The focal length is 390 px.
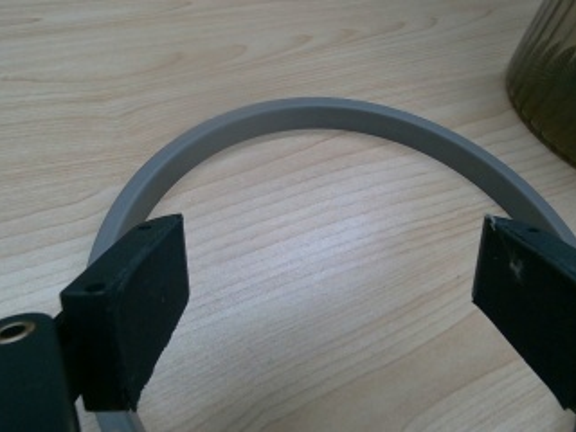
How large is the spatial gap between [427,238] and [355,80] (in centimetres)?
12.3

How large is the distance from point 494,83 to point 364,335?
218mm

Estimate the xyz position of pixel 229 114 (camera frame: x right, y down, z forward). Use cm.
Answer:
(-3.0, -5.2, 20.1)

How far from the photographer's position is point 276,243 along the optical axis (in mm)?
174

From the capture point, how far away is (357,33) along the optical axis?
0.951ft

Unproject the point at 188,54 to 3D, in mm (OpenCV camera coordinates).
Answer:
(-64, -102, 248)

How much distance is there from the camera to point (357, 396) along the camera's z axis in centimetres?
14.0

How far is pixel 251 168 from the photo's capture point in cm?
19.8

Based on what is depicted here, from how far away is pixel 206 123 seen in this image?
0.639 feet

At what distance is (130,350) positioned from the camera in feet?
0.234

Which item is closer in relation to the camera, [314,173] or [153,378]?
[153,378]

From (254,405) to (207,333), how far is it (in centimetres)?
3.1

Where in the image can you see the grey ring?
(315, 116)

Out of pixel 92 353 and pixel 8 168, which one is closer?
pixel 92 353

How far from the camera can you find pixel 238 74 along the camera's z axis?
242mm

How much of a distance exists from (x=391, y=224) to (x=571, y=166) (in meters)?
0.133

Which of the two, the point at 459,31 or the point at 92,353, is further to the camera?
the point at 459,31

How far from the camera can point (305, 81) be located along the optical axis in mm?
246
